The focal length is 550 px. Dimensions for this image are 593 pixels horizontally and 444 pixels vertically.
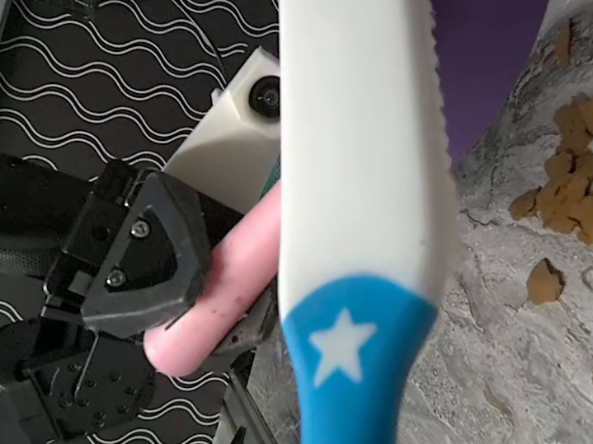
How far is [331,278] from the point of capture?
10.1cm

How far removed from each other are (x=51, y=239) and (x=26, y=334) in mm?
87

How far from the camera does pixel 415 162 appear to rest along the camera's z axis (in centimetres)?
10.2

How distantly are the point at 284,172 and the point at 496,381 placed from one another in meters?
0.263

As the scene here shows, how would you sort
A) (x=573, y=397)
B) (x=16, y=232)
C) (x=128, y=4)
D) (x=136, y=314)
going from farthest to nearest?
1. (x=128, y=4)
2. (x=16, y=232)
3. (x=573, y=397)
4. (x=136, y=314)

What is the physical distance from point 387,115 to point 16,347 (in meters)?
0.333

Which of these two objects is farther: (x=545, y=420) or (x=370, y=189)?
(x=545, y=420)

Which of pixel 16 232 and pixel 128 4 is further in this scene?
pixel 128 4

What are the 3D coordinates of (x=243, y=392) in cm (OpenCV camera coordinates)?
(-6.4, 19.9, 72.5)

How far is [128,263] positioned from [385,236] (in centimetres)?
16.4

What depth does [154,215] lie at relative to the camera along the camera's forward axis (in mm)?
238

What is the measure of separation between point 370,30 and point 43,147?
63.8cm

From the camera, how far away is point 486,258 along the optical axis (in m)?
0.356

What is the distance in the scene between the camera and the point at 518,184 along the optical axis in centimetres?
34.0

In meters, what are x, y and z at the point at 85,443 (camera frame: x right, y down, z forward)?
(-0.258, 0.255, 0.732)

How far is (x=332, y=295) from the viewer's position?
0.324ft

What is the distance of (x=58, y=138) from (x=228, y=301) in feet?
1.809

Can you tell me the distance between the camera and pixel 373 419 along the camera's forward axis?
0.281 ft

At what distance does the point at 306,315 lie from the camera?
0.327 ft

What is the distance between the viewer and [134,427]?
29.54 inches

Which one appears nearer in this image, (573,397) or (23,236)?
(573,397)

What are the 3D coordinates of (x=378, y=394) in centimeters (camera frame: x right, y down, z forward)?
(1.3, 2.5, 8.7)

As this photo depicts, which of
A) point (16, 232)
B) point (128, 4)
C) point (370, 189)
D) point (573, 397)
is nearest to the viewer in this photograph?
point (370, 189)
